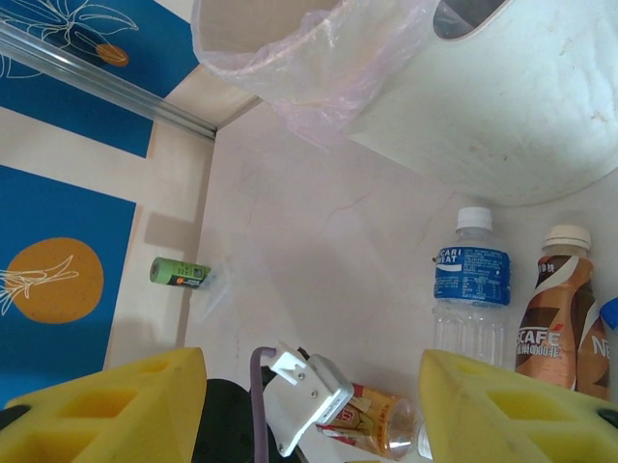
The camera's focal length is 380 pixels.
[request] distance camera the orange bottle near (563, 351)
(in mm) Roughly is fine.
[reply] approx. 266 mm
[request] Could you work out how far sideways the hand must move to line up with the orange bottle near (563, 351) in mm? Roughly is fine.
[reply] 179 mm right
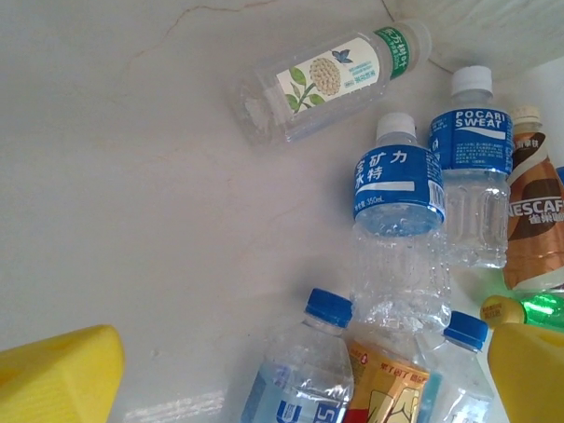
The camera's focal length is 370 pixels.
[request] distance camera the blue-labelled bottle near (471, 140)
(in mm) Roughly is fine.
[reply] approx. 273 mm
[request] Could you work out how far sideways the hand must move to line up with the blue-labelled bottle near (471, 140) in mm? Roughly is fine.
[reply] 126 mm right
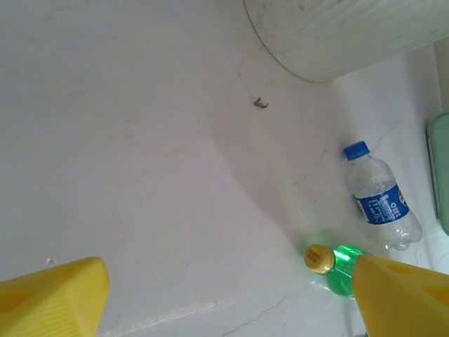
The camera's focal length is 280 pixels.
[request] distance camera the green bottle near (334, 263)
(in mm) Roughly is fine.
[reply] approx. 311 mm
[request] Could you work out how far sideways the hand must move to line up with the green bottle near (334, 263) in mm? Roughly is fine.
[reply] 121 mm right
